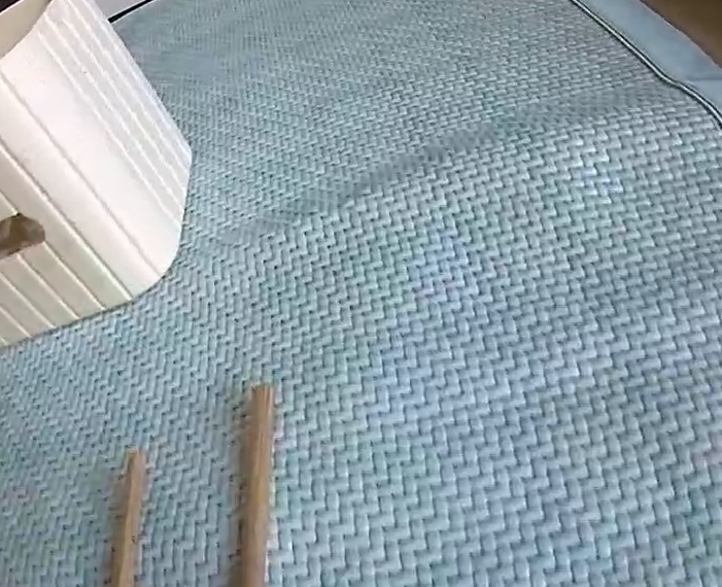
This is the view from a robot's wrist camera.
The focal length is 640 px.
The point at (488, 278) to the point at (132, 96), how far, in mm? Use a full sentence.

The Euclidean distance from the point at (488, 278) to the point at (132, 96) measures 184 millimetres.

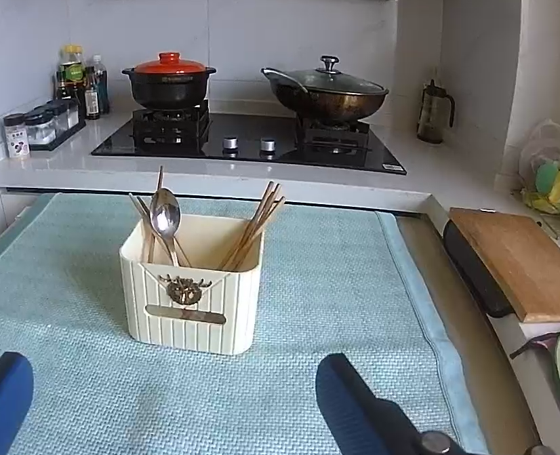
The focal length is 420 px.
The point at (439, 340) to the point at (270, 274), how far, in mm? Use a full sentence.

The Euclidean distance from the point at (439, 340) to the point at (270, 274) measures 288 millimetres.

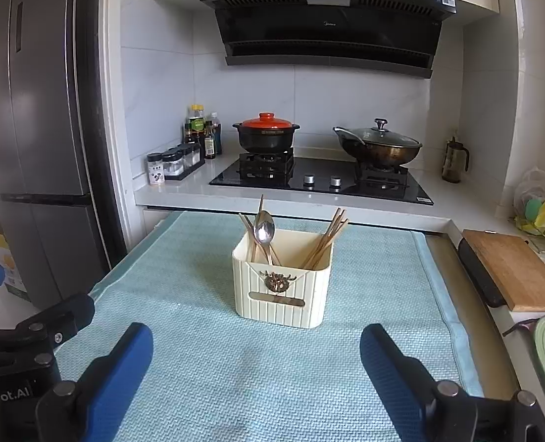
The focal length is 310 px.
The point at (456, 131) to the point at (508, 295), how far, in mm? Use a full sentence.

The Euclidean distance from the point at (456, 131) to the point at (508, 295) measures 1029 millimetres.

